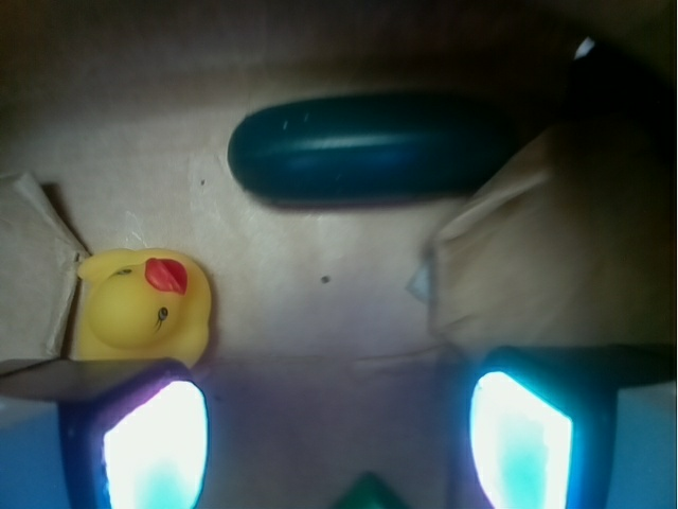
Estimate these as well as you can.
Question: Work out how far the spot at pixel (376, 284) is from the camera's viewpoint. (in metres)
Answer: 0.100 meters

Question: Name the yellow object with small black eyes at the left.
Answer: A rubber duck.

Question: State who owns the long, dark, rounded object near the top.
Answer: Can't tell from the photo.

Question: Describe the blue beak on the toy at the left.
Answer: The beak is red, not blue.

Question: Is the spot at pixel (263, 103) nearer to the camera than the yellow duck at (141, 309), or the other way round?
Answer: The yellow duck at (141, 309)

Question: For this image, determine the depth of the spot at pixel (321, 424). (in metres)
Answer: 0.098 meters

